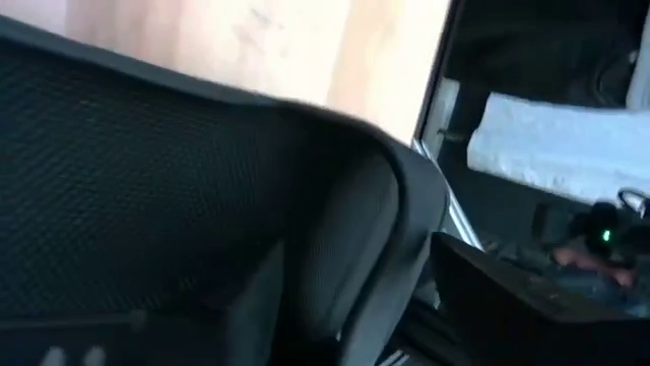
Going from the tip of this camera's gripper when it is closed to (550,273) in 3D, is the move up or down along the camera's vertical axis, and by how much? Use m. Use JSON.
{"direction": "down", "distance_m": 0.073}

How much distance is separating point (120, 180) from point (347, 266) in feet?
0.239

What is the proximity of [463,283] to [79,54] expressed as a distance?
9.9 cm

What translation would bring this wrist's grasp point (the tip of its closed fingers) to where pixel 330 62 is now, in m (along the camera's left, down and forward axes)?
(0.009, -0.074, 0.036)

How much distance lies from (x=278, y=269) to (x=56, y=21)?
0.270 feet

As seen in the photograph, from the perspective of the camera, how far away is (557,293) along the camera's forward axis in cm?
6.7

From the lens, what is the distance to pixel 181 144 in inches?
3.23

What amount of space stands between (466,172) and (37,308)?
7.009 ft

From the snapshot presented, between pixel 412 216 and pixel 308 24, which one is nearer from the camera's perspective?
pixel 412 216

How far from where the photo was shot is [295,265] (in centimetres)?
11.0

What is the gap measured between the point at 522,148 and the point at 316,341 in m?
1.915

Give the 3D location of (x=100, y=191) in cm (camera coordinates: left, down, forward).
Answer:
(5.1, 0.1, 7.3)

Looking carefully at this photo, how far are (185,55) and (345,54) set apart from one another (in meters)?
0.076

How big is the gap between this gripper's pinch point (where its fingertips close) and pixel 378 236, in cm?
0.8

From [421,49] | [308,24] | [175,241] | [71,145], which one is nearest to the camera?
[71,145]

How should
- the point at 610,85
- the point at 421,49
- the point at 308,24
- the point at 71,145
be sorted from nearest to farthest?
the point at 71,145
the point at 308,24
the point at 421,49
the point at 610,85

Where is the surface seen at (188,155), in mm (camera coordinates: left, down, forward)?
(36, -8, 84)

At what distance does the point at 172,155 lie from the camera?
81 millimetres

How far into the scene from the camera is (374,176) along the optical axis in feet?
0.356

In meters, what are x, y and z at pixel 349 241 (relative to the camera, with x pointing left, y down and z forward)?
(-0.008, 0.019, 0.112)

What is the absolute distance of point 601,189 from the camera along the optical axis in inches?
59.23

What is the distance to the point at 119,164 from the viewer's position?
0.074m

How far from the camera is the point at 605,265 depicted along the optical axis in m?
0.321

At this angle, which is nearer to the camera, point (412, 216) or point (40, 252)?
point (40, 252)

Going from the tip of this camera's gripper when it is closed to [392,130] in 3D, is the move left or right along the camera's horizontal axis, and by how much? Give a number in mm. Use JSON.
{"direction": "right", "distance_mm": 29}

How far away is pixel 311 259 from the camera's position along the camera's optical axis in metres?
0.111

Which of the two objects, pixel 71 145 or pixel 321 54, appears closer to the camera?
pixel 71 145
